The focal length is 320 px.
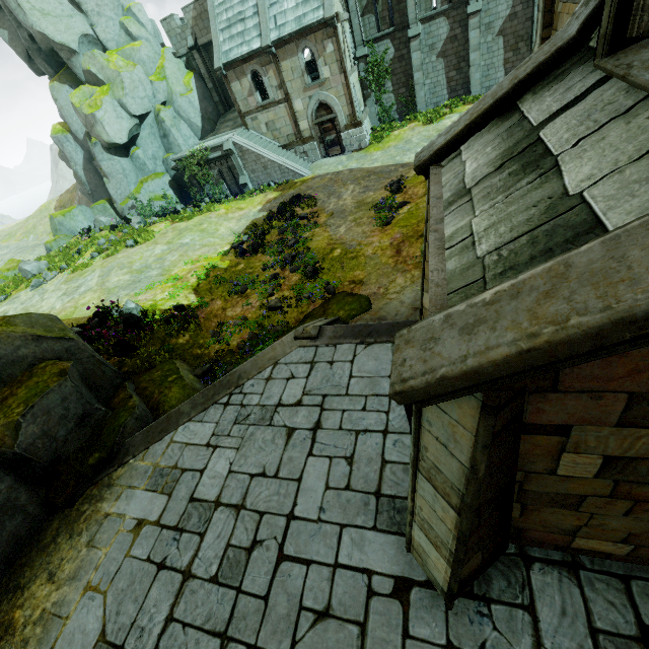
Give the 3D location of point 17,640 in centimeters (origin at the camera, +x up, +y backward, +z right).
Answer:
(-549, -564, -533)

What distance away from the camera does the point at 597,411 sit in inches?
87.0

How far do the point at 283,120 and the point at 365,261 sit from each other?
17238 millimetres

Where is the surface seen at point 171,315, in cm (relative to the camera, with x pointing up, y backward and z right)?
(33, -1258, -592)

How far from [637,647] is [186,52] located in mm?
37262

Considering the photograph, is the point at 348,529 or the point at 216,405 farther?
the point at 216,405

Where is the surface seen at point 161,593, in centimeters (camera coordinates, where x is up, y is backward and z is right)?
(-452, -545, -274)

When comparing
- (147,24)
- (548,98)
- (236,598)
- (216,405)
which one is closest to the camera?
(548,98)

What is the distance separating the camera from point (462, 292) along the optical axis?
2.66 metres

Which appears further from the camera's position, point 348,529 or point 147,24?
point 147,24

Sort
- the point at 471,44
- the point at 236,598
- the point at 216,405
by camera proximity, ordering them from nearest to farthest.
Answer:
1. the point at 236,598
2. the point at 216,405
3. the point at 471,44

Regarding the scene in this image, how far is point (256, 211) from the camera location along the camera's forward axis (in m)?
21.6

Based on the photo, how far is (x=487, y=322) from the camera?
195 cm

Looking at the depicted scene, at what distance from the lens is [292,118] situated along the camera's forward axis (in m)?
23.5

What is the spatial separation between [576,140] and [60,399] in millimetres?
10486

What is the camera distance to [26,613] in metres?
5.93

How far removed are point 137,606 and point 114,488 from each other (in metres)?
2.72

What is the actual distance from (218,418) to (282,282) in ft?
23.7

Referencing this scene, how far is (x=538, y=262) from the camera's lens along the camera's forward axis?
2248 mm

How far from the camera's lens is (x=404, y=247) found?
12508mm

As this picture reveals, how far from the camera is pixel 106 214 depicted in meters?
28.1

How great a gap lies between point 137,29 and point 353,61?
16.8m

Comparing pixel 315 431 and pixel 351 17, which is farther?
pixel 351 17
